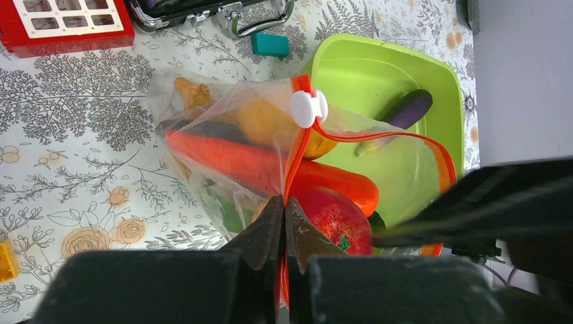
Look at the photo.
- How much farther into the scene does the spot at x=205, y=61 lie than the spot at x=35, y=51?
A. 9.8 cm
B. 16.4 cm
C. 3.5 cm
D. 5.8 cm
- A
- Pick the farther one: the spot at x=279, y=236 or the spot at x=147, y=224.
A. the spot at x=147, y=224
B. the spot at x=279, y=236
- A
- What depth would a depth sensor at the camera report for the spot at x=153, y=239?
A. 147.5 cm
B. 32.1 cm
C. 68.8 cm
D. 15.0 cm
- B
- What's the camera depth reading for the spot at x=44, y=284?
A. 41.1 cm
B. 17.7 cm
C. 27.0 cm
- C
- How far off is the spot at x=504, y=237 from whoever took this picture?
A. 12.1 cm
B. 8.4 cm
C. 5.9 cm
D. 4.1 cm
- A
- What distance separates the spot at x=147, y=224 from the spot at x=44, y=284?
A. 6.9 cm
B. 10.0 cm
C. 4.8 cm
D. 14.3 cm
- B
